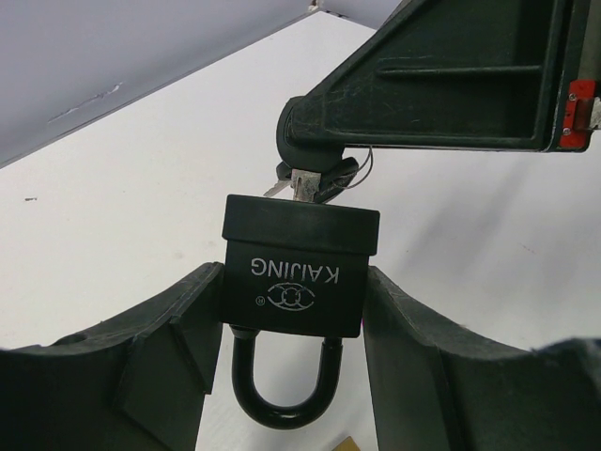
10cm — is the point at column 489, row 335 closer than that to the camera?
no

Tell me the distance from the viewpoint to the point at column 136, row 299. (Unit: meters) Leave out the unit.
0.305

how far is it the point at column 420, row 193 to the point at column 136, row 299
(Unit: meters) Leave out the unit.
0.289

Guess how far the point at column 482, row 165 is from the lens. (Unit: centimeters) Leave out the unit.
41.1

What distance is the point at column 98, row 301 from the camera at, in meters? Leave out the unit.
0.303

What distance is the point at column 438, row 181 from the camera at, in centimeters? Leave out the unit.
39.5

